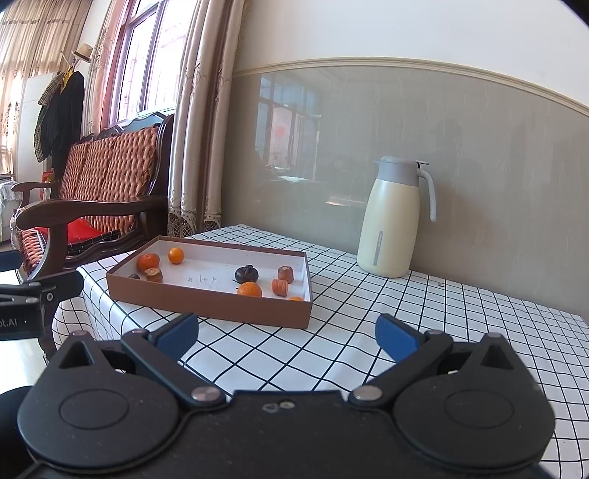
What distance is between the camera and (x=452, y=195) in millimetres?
601

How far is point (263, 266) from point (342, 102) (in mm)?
513

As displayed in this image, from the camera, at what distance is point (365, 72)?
2.092ft

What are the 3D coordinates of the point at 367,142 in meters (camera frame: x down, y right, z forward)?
(-0.296, 0.216, 0.689)

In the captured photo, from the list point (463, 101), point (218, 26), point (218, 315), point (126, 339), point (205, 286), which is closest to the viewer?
point (126, 339)

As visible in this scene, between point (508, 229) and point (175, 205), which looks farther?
point (175, 205)

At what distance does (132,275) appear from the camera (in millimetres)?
415

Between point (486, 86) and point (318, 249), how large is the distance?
0.67 m

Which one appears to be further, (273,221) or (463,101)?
(273,221)

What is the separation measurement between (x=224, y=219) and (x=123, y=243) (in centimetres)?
40.7

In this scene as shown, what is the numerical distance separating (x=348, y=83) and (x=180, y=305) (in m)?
0.71

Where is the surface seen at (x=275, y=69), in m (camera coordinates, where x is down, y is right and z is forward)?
(-0.605, -0.044, 0.776)

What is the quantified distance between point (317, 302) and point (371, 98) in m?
0.57

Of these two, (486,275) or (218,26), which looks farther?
(218,26)

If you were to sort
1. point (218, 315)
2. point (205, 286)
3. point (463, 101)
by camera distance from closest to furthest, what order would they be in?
point (218, 315) < point (205, 286) < point (463, 101)

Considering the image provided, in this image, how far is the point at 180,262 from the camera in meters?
0.55

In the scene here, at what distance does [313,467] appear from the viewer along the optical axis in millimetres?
36

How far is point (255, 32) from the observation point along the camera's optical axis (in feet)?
2.56

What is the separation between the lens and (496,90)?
464 mm

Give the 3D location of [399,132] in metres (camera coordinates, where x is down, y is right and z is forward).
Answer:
(-0.312, 0.293, 0.636)

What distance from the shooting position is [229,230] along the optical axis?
0.85 metres

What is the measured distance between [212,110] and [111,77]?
1.56 m

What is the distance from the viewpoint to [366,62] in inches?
24.72
